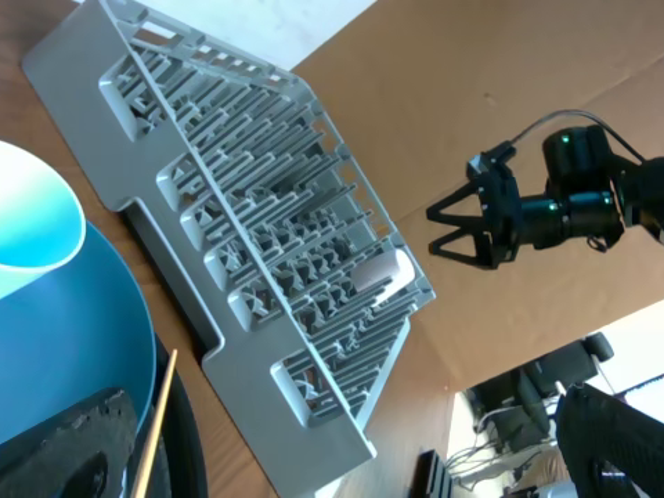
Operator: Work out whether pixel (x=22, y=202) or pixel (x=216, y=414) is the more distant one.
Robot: pixel (x=216, y=414)
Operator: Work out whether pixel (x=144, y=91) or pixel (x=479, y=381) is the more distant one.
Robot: pixel (x=479, y=381)
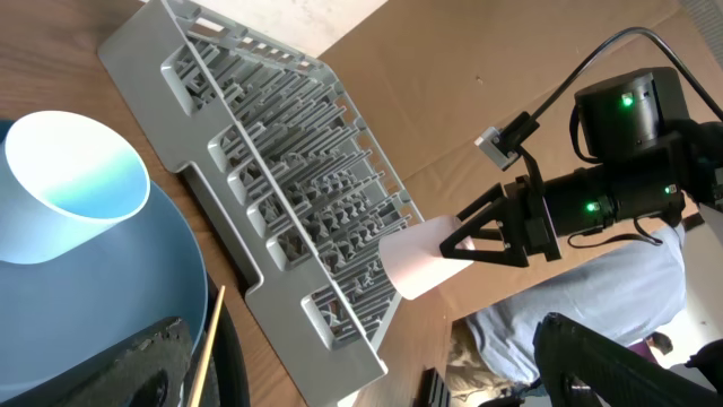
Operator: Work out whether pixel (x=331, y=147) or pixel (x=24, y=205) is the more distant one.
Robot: pixel (x=331, y=147)
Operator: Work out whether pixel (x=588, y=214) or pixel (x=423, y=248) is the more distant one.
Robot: pixel (x=423, y=248)
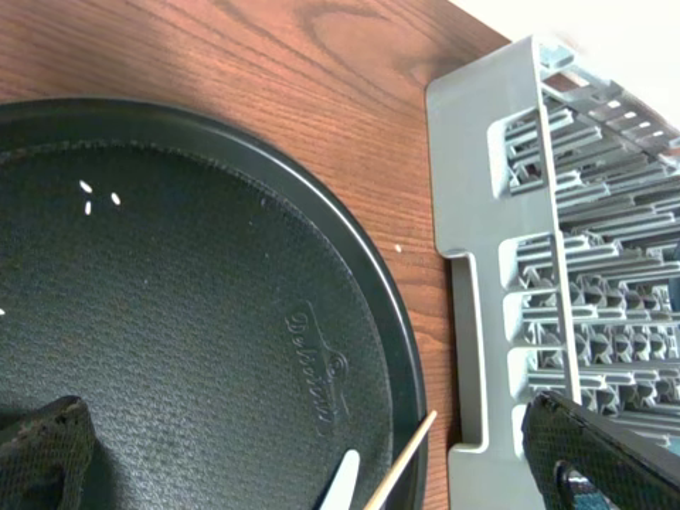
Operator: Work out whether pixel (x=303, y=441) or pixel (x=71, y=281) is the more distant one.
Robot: pixel (x=303, y=441)
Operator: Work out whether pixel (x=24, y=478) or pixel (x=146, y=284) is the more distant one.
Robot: pixel (x=146, y=284)
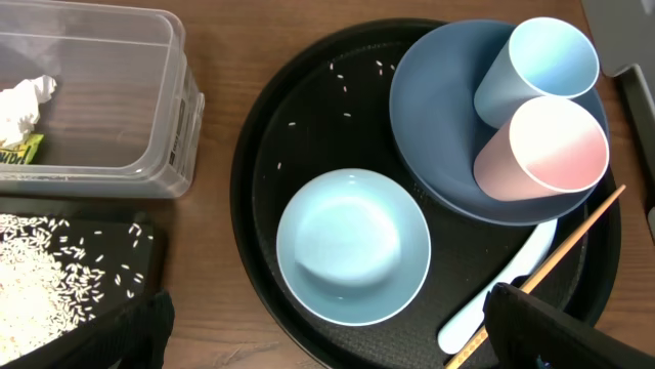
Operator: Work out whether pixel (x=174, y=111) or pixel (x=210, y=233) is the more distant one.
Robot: pixel (x=210, y=233)
